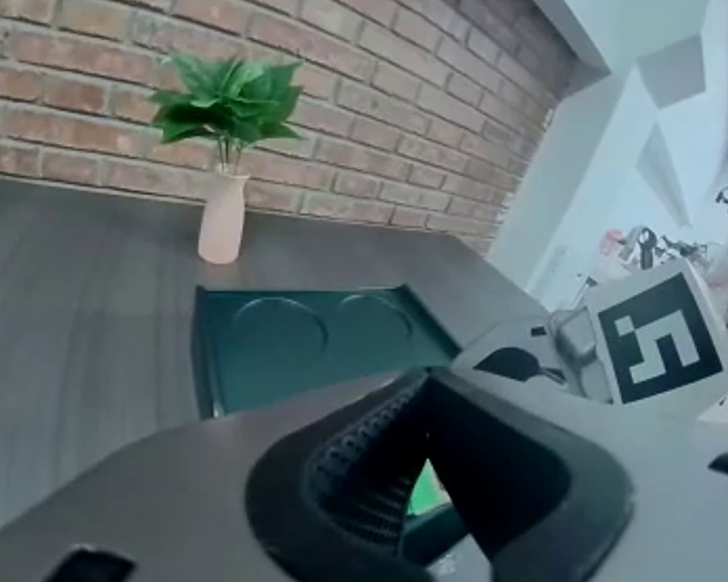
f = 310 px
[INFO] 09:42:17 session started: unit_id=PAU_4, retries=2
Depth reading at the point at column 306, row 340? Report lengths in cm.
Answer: 29.3cm
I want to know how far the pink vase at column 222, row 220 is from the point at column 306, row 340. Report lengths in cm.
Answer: 22.2cm
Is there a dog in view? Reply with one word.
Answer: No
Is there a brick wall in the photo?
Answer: Yes, a brick wall can be seen in the background.
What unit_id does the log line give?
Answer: The unit_id in the log line is PAU_4.
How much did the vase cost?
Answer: Can't tell from the photo.
